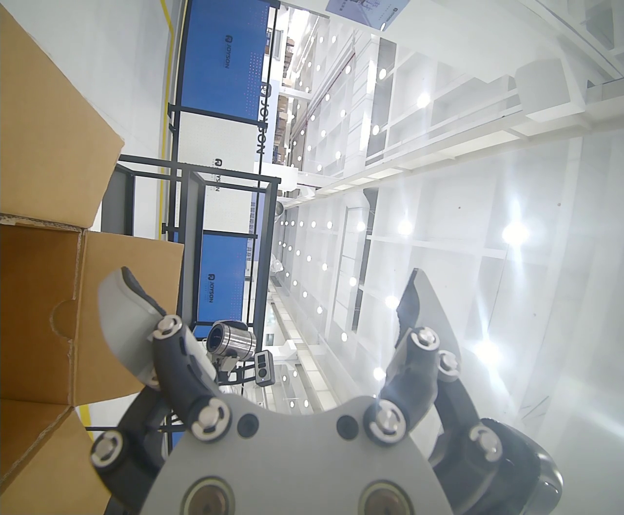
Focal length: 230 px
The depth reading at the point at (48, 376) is 0.26 m.
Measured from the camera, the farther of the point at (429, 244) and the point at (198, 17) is the point at (429, 244).
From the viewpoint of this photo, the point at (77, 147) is 0.20 m away.
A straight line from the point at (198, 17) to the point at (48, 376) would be 3.70 m long.
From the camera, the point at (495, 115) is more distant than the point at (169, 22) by 1.30 m.
